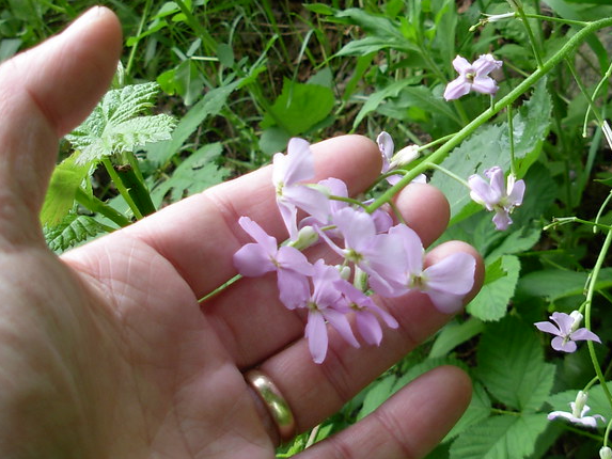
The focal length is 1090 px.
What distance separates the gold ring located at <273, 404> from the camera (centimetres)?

About 31.7cm.

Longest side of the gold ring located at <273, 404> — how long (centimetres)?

About 2.3cm.

